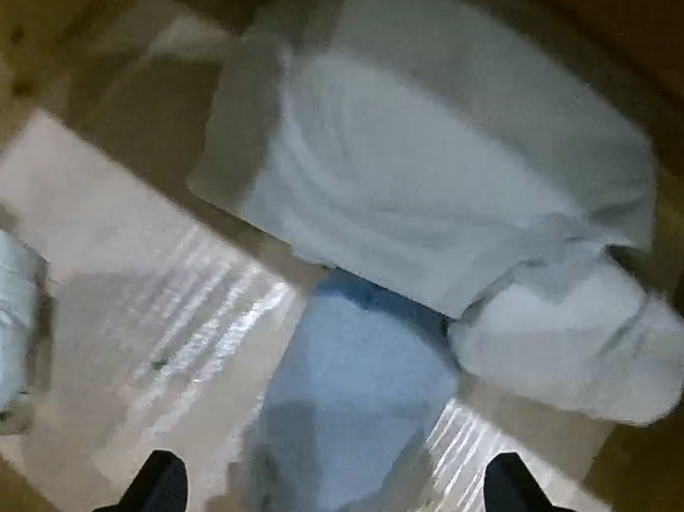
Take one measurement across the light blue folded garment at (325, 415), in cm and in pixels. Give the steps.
Physical size ~ 5.7 cm
Edge pixels: (266, 390), (418, 454)
Size in the image = sqrt((418 - 266)**2 + (454 - 390)**2) = 165 px
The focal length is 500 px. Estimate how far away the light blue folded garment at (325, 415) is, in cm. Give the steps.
Depth = focal length * physical size / size in the image = 500 * 5.7 / 165 = 17.3 cm
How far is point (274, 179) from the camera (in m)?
0.172
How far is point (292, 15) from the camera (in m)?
0.177
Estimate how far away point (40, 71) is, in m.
0.182
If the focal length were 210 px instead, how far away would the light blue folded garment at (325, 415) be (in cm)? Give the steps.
Depth = focal length * physical size / size in the image = 210 * 5.7 / 165 = 7.3 cm
